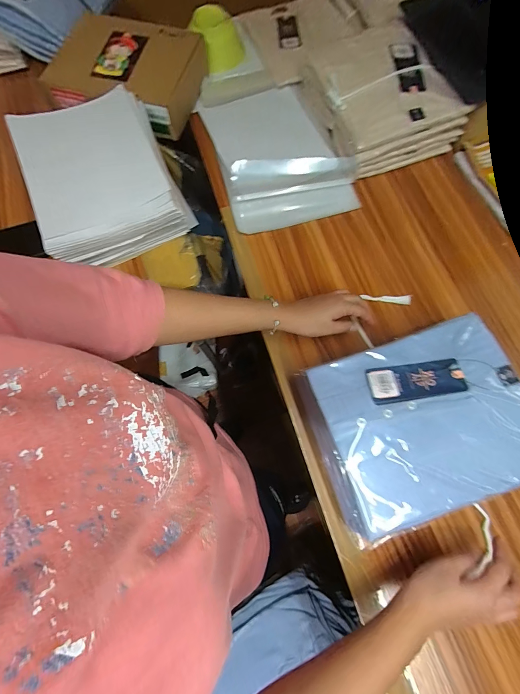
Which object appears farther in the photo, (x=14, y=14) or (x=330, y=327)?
(x=14, y=14)

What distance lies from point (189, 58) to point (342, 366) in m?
0.687

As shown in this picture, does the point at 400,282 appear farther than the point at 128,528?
Yes

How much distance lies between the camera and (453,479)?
0.366 metres

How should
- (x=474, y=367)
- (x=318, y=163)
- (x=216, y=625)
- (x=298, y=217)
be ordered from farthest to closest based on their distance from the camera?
1. (x=298, y=217)
2. (x=318, y=163)
3. (x=474, y=367)
4. (x=216, y=625)

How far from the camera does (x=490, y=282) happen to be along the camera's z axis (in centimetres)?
61.8

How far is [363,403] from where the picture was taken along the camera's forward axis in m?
0.390

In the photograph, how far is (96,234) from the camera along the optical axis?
1.582 feet

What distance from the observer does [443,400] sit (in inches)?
15.16

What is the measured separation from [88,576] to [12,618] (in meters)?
0.030

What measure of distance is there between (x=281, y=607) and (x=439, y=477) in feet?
2.009

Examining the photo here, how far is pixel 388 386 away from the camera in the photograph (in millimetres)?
396

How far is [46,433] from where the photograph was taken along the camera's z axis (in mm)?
167

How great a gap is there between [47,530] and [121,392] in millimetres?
85

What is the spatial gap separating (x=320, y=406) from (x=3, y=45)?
3.252 feet

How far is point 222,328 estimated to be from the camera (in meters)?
0.398

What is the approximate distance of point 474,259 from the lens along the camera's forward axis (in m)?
0.614

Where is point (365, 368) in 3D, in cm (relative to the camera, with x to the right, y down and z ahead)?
(13.8, 2.8, 40.7)

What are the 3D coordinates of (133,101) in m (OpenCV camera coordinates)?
(-0.233, -0.450, 0.570)

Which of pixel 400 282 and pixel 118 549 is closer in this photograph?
pixel 118 549

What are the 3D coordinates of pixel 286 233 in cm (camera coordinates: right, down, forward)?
(4.8, -20.8, 57.4)

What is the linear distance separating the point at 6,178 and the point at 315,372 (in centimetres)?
108.8

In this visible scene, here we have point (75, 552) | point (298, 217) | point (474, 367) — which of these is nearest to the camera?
point (75, 552)
